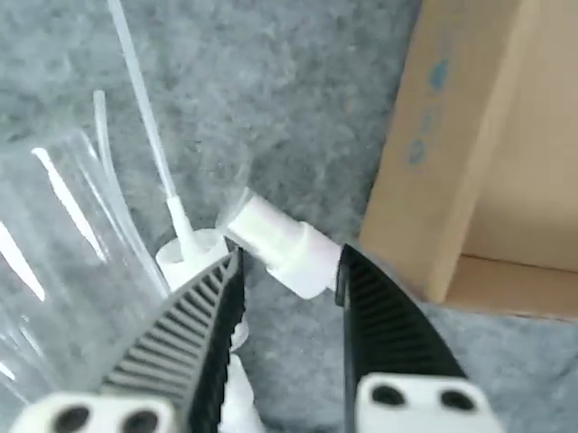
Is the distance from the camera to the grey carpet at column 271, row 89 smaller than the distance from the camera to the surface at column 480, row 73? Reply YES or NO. NO
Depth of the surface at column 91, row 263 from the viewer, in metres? 0.143 m
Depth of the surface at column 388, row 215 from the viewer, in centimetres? 13.6 cm
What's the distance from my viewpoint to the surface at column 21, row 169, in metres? 0.133 m
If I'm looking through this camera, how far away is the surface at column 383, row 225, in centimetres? 13.9 cm
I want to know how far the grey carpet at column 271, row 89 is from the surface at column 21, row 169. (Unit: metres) 0.086 m
